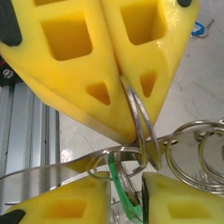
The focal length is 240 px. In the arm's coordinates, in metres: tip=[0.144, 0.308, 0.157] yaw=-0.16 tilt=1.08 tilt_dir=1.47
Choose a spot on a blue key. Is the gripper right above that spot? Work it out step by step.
Blue key: at (200, 31)
Where the gripper would land: (127, 184)
Error right in the picture ≈ 0.089 m
Error up in the picture ≈ 0.238 m
Picture right, in the arm's axes = (cos(yaw), sin(yaw)) = (cos(-0.16), sin(-0.16)) = (0.987, -0.159)
Picture up, in the arm's axes = (-sin(yaw), cos(yaw)) = (0.159, 0.987)
Move = error right × picture right + error up × picture up = 0.089 × (0.987, -0.159) + 0.238 × (0.159, 0.987) = (0.126, 0.221) m
New position = tip + move = (0.144, 0.308) + (0.126, 0.221) = (0.270, 0.529) m
Length of the move = √(0.126² + 0.221²) = 0.254 m
Lined up (within 0.02 m)? 0.254 ≥ 0.02, so no
